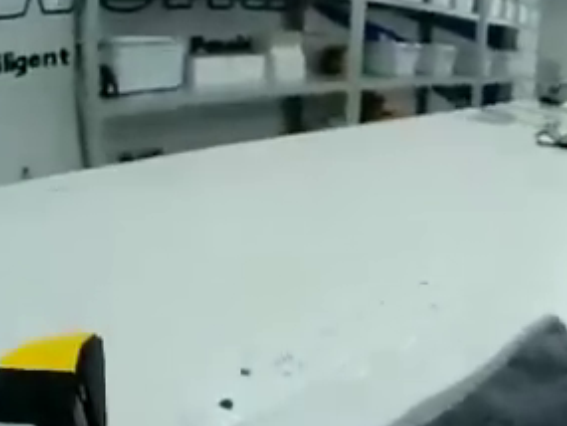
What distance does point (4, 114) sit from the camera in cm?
187.9

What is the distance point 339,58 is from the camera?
9.622ft

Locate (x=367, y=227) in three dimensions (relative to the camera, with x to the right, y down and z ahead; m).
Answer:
(0.102, 0.019, 0.511)

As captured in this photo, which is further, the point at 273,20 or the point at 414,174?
the point at 273,20

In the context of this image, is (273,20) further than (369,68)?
No

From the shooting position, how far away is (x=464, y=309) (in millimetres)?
349

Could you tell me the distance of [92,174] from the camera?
704 mm

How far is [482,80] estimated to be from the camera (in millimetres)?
3215

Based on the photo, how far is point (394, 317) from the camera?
1.142ft

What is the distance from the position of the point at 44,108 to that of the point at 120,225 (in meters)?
1.95

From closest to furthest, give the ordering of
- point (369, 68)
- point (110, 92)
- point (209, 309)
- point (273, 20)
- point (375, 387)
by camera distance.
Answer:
point (375, 387), point (209, 309), point (110, 92), point (273, 20), point (369, 68)

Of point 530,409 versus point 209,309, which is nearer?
point 530,409

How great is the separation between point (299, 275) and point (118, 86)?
1.83m

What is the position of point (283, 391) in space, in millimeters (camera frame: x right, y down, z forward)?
(-3, 124, 276)

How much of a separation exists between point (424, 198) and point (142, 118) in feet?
6.99

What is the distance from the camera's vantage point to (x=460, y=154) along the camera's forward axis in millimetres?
821

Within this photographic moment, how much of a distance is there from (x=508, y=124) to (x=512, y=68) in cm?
353.4

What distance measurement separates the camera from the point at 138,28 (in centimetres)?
217.4

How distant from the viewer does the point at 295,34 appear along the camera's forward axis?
2468mm

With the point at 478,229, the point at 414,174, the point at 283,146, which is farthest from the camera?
the point at 283,146

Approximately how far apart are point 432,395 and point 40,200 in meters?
0.60

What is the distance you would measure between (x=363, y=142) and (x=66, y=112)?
6.170ft

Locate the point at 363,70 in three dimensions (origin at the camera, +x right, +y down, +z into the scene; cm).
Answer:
(59.0, -106.9, 301.3)
